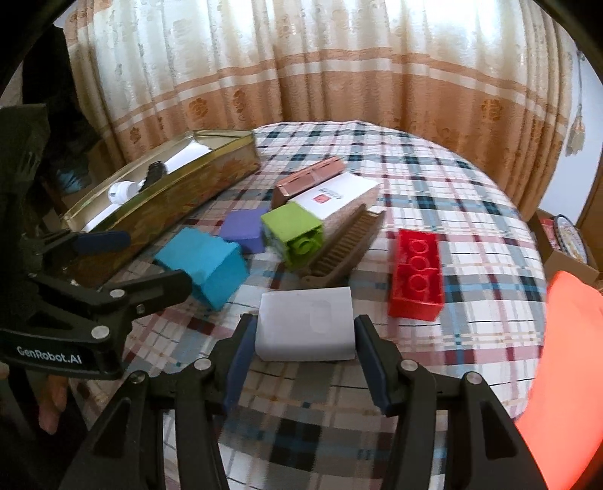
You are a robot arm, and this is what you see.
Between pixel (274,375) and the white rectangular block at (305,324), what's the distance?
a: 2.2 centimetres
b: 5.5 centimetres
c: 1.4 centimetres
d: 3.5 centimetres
d
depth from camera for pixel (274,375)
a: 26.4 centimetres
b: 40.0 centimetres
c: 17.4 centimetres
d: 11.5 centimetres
d
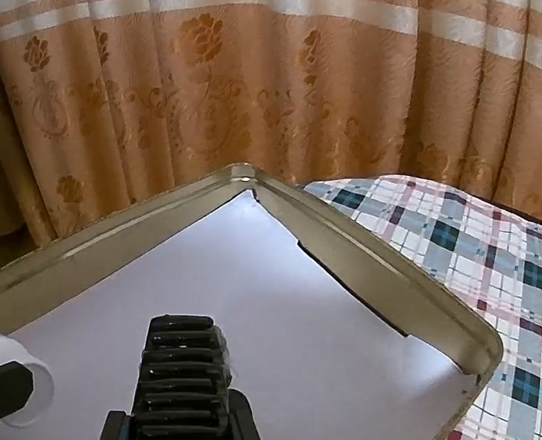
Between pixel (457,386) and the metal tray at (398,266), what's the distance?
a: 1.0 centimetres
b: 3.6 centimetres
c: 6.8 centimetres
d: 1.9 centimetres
c
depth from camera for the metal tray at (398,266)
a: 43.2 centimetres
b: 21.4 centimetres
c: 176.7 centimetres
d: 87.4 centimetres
b
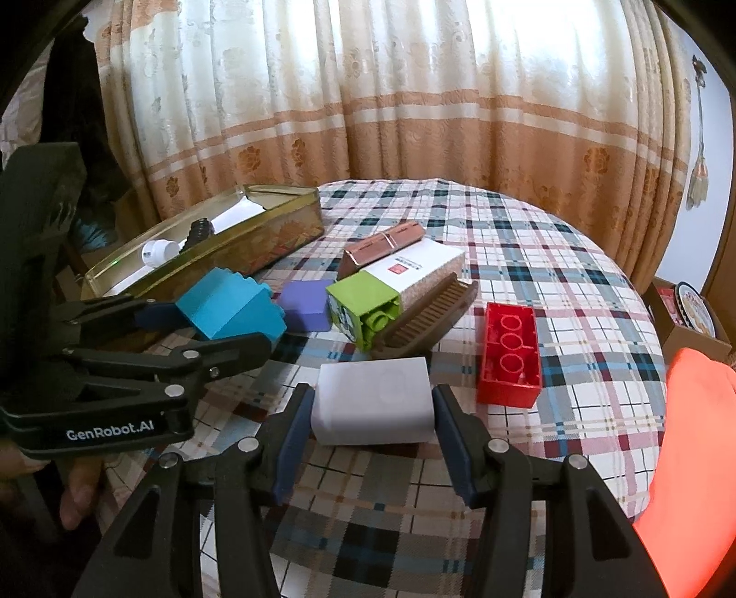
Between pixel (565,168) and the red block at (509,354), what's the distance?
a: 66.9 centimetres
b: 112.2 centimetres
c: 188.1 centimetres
a
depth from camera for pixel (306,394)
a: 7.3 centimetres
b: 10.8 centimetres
b
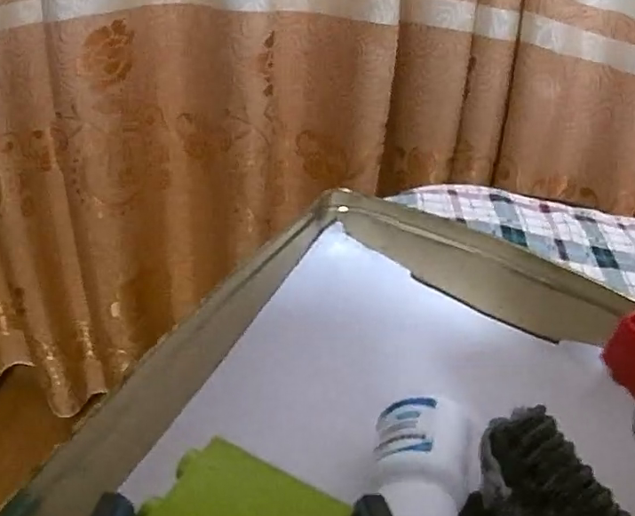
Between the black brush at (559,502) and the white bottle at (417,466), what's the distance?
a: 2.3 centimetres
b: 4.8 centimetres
b
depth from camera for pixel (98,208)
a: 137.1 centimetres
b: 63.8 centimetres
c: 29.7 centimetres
b
